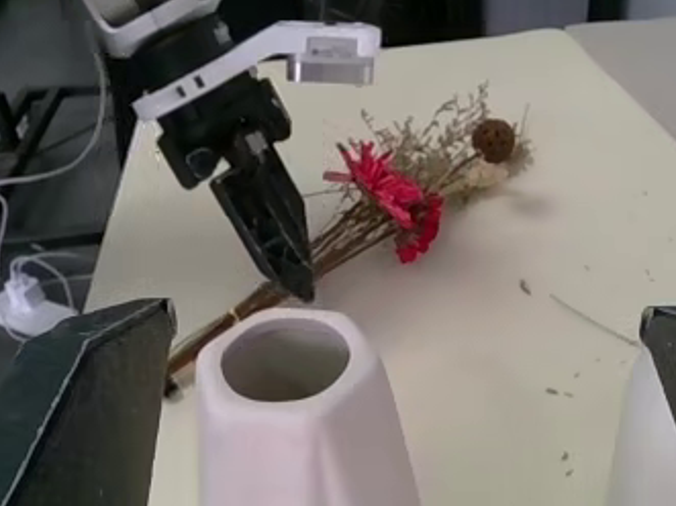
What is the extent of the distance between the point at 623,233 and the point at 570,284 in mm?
65

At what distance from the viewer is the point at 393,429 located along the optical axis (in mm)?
193

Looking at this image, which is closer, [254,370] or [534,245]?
[254,370]

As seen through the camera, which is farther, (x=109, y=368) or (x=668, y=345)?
(x=668, y=345)

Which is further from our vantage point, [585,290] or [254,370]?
[585,290]

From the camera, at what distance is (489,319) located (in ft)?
1.379

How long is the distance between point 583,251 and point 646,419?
0.843ft

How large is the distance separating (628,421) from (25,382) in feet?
0.659

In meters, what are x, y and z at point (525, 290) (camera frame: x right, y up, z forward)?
(0.102, -0.020, 0.438)

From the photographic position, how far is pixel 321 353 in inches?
8.12

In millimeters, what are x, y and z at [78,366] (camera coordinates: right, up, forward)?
(-23, -10, 73)

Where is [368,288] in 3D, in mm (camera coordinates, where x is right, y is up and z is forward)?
(17, -20, 447)

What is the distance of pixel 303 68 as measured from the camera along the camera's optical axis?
0.383m

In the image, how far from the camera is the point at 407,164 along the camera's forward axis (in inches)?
20.50

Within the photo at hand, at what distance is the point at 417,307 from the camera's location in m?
0.432

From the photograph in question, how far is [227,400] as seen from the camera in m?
0.180

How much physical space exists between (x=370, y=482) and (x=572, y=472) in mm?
174

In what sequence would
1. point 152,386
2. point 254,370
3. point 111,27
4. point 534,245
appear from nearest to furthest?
point 152,386 → point 254,370 → point 111,27 → point 534,245

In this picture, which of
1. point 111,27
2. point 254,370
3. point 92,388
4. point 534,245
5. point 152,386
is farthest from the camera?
point 534,245

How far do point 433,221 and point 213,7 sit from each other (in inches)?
6.45

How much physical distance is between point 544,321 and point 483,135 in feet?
0.431

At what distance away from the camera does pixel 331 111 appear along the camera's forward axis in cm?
63.9

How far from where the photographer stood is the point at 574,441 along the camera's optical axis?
0.344 meters
